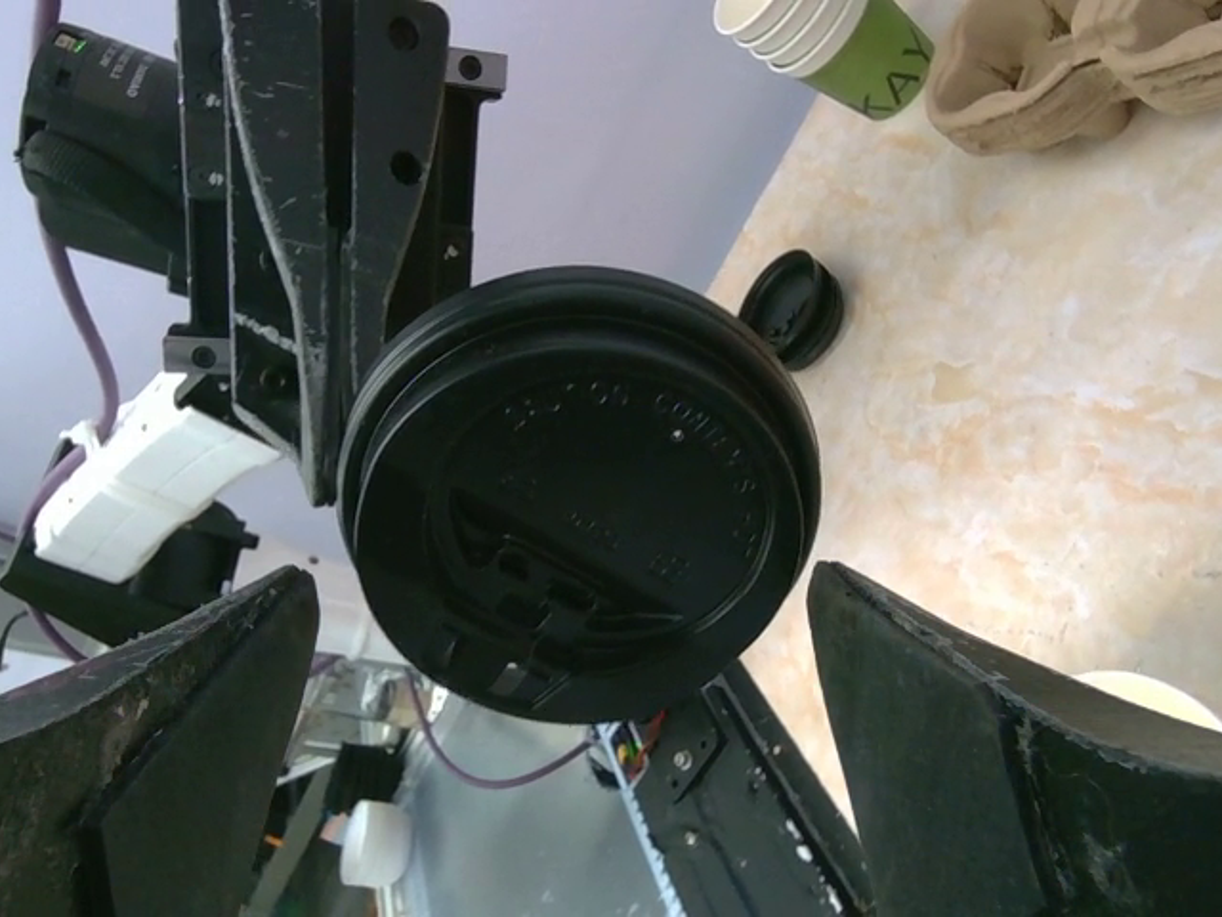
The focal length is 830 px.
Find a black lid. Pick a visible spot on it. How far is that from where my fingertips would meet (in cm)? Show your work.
Where the fingertips would meet: pixel (562, 578), depth ≈ 14.9 cm
Black lid: pixel (581, 501), depth ≈ 13.9 cm
Forward = object depth - fingertip depth = 13.9 - 14.9 = -1.0 cm
Right of the fingertips ≈ 0.3 cm
Down from the fingertips ≈ -1.4 cm
Distance = sqrt(forward^2 + right^2 + down^2) = sqrt((-1.0)^2 + 0.3^2 + (-1.4)^2) = 1.7 cm
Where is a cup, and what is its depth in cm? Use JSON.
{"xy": [862, 52], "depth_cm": 58.3}
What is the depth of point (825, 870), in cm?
48.9
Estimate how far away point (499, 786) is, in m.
0.837
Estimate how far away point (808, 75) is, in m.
0.596
